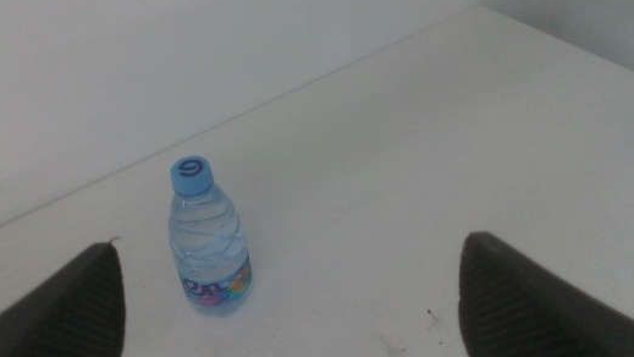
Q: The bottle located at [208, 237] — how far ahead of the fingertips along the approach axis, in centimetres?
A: 28.2 centimetres.
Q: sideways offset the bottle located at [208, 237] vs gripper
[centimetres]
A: About 5.4 centimetres to the left, I think.
